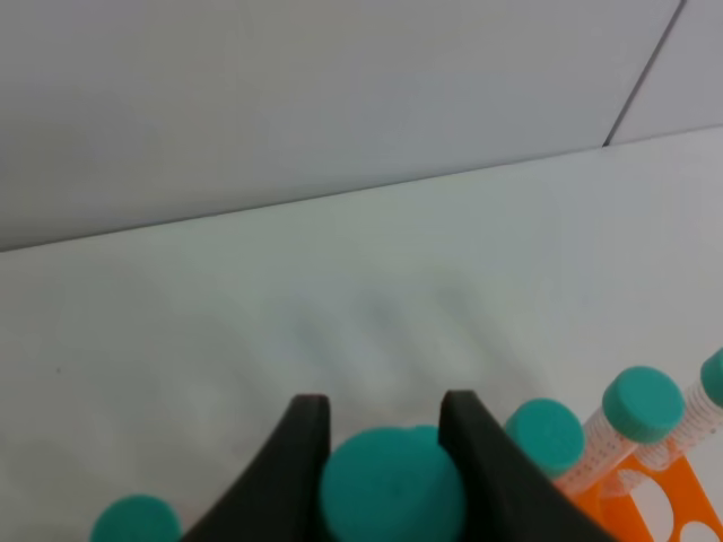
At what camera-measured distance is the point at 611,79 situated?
15.54 inches

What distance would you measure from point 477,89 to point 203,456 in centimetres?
22.7

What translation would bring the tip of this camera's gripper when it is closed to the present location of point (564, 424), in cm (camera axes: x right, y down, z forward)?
(5.4, 1.4, 7.7)

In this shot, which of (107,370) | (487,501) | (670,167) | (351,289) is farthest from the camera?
(670,167)

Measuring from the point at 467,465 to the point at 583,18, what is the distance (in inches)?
12.10

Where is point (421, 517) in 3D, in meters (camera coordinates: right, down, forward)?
(0.007, 0.033, 0.094)

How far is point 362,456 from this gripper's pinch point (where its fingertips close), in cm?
2.5

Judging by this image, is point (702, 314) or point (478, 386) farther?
point (702, 314)

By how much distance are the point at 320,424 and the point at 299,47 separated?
231 millimetres

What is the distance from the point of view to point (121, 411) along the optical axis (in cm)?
29.8

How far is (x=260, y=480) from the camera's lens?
9.1 cm

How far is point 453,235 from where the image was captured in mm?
386

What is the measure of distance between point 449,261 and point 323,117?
103 millimetres

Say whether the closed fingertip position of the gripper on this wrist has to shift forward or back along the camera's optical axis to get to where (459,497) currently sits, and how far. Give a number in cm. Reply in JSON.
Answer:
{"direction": "back", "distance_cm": 2.7}

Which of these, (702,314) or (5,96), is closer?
(5,96)

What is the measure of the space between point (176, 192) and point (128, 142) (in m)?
0.044

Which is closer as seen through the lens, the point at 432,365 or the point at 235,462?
the point at 235,462

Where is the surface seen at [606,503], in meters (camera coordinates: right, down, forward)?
(0.101, 0.097, 0.293)

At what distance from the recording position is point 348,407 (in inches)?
12.47

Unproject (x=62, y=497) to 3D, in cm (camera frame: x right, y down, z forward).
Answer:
(-12.1, 8.8, 27.4)

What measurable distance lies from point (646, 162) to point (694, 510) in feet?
0.832

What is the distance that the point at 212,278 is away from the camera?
1.129 ft

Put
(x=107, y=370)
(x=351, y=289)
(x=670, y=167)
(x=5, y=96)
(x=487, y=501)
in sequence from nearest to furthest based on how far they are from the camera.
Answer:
(x=487, y=501)
(x=5, y=96)
(x=107, y=370)
(x=351, y=289)
(x=670, y=167)

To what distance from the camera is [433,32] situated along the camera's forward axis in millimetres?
320

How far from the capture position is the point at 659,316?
37.5 centimetres

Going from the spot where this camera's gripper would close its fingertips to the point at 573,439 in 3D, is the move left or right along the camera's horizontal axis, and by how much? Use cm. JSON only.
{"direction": "right", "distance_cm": 5.6}

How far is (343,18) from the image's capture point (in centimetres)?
29.7
